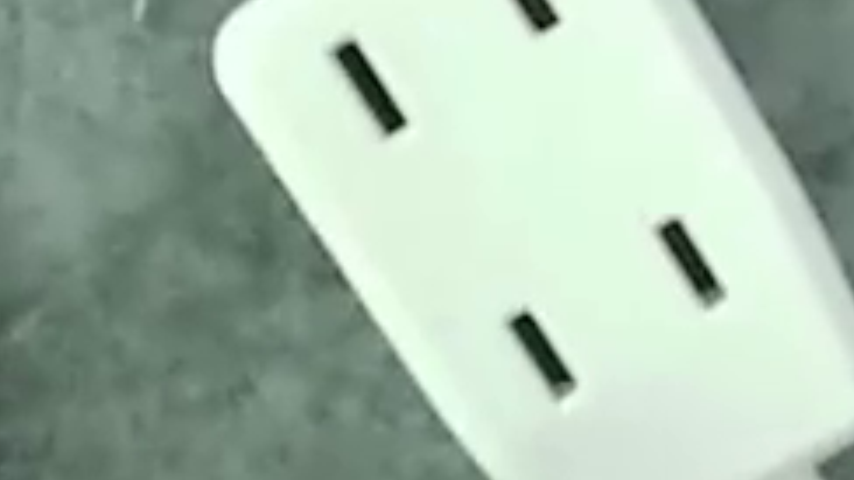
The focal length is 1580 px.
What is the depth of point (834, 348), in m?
0.11
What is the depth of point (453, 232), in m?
0.11
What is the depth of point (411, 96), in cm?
10.5
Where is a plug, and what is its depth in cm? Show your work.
Pixel: (484, 89)
Endpoints: (402, 355), (757, 117)
Size in pixels = √((757 - 402)² + (355 - 117)²) = 427 px
Actual size ≈ 2.9 cm
Depth = focal length · actual size / size in pixels = 1580 · 2.9 / 427 = 10.7 cm
